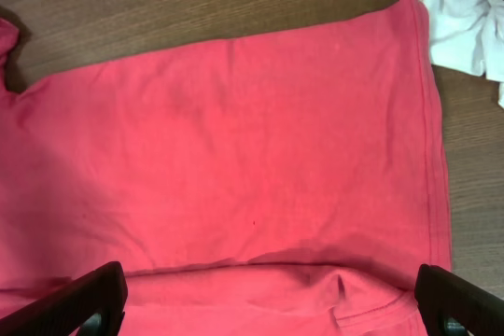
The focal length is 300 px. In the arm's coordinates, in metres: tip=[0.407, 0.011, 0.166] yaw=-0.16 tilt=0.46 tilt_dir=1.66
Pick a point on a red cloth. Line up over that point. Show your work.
Red cloth: pixel (225, 162)
Going straight down, the gripper lands at: (301, 209)
Error right in the picture: about -0.070 m
Error up in the picture: about 0.041 m
Picture right, in the arm's axes = (cos(yaw), sin(yaw)) = (cos(-0.16), sin(-0.16)) = (0.987, -0.159)
Picture up, in the arm's axes = (-sin(yaw), cos(yaw)) = (0.159, 0.987)
Move = error right * picture right + error up * picture up = -0.070 * (0.987, -0.159) + 0.041 * (0.159, 0.987) = (-0.063, 0.052) m
Goal = tip + move = (0.407, 0.011) + (-0.063, 0.052) = (0.344, 0.063) m
Length of the move = sqrt((-0.063)^2 + 0.052^2) = 0.082 m
Lined up to begin with (within 0.02 m)? 0.082 >= 0.02, so no
